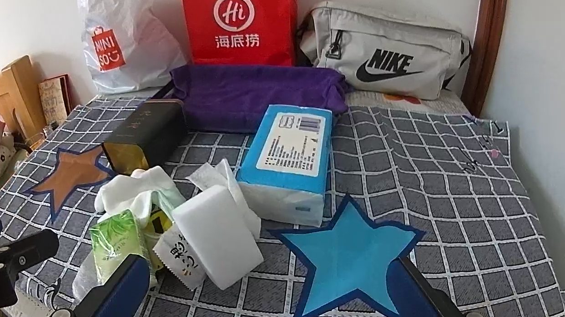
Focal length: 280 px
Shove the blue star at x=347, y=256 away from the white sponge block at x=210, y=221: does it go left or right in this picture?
right
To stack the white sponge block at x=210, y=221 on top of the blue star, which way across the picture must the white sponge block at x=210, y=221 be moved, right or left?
right
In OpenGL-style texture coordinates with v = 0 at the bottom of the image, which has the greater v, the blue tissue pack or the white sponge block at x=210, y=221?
the blue tissue pack
